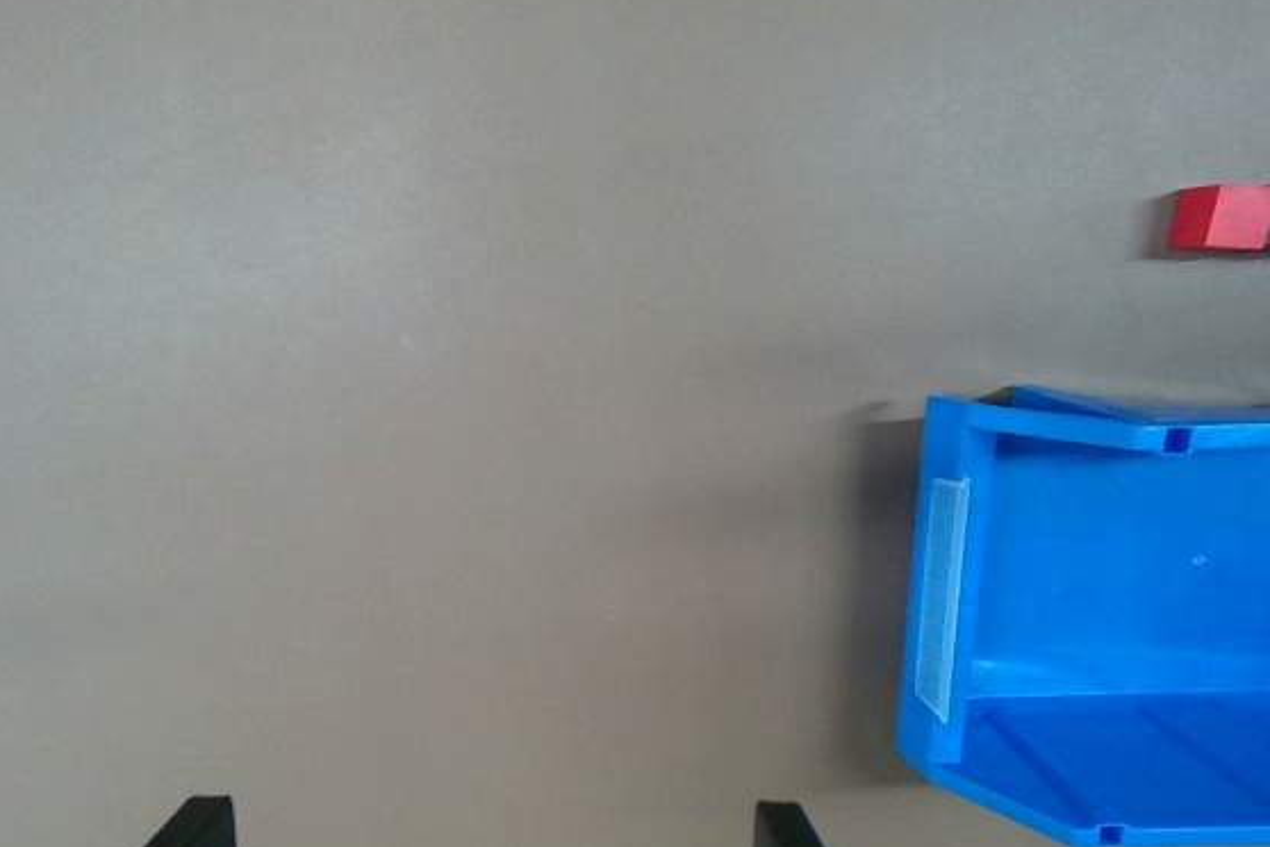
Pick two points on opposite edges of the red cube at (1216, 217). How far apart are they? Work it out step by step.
Real span ≈ 3.7 cm
Opposite edges: (1216, 250), (1218, 184)
Apparent span = √((1218 − 1216)² + (250 − 184)²) = 66 px
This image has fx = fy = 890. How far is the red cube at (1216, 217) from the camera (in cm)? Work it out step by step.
Depth = focal length × real span / apparent span = 890 × 3.7 / 66 = 49.9 cm
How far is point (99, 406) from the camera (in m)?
0.586
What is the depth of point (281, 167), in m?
0.545
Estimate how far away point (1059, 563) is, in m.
0.599
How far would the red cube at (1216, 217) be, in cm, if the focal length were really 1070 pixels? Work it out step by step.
Depth = focal length × real span / apparent span = 1070 × 3.7 / 66 = 60.0 cm
